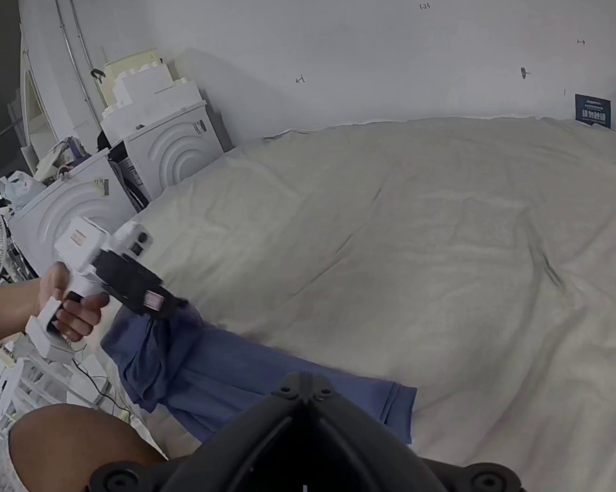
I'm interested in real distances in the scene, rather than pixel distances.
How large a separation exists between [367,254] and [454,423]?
0.775 ft

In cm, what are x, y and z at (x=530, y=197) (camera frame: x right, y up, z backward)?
(36.0, 8.3, -33.2)

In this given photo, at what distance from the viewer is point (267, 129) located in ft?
4.588

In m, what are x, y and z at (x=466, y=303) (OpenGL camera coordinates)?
(0.168, -0.060, -0.245)

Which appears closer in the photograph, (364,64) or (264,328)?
(264,328)

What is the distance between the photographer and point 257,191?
2.222ft

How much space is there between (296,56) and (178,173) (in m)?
0.828

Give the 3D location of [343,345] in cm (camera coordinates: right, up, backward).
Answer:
(3.6, -10.1, -25.7)

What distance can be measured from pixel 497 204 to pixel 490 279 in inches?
6.43

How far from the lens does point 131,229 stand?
0.301m

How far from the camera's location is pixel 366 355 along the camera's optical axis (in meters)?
0.240

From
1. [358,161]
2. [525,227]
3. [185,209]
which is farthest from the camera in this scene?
[185,209]

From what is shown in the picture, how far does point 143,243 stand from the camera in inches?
12.49

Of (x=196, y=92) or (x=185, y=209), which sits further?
(x=196, y=92)

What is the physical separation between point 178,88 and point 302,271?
145.3cm

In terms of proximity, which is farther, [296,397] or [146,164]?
[146,164]

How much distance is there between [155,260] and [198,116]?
1.113 meters

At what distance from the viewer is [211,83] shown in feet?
4.472

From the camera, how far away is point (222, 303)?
368mm

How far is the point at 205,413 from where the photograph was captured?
0.228 m

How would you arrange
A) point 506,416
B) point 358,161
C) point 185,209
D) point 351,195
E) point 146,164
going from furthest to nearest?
1. point 146,164
2. point 185,209
3. point 358,161
4. point 351,195
5. point 506,416

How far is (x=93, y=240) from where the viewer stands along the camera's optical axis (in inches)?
10.31

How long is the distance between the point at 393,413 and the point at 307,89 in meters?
1.304
